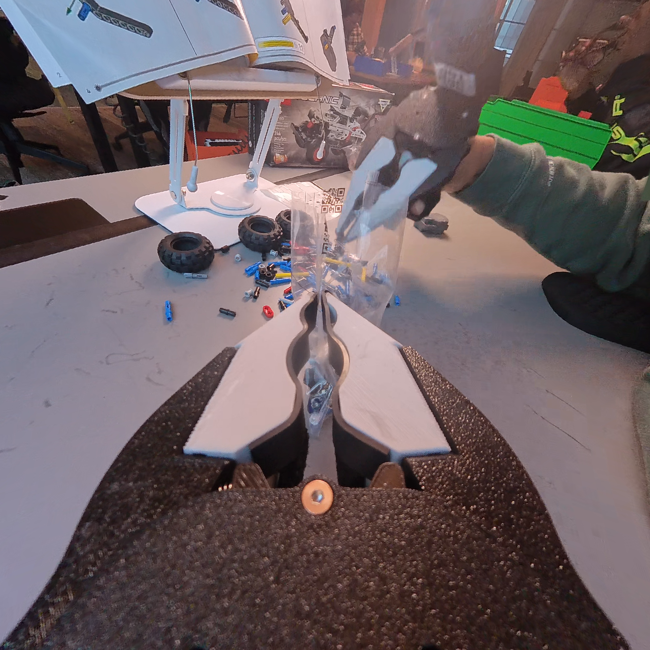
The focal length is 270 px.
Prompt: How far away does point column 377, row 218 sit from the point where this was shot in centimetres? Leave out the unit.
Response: 21.7

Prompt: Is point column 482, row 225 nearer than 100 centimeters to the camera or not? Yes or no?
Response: yes

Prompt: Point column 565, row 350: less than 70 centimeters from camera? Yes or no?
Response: yes

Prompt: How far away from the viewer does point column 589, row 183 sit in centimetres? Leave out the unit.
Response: 31.1

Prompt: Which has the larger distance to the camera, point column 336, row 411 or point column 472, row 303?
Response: point column 472, row 303

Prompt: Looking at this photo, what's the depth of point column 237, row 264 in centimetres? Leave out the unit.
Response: 32.8

